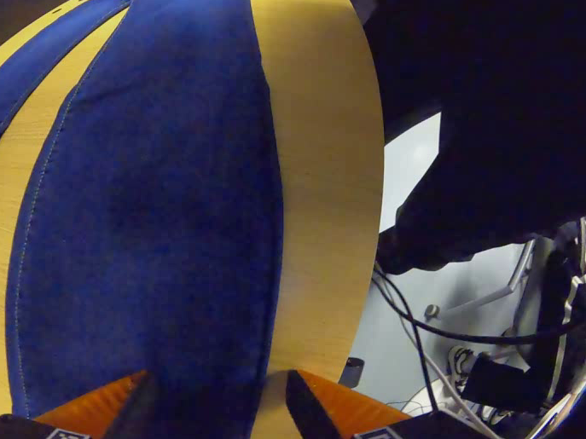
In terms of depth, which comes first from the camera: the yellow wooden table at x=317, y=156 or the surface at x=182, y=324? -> The surface at x=182, y=324.
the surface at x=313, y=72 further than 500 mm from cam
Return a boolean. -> False
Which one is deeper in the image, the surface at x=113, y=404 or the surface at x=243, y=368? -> The surface at x=243, y=368.
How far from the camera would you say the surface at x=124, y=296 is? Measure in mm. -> Around 120 mm.
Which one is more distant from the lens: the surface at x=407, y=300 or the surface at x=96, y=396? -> The surface at x=407, y=300.
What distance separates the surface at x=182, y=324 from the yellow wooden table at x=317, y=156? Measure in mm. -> Around 135 mm.
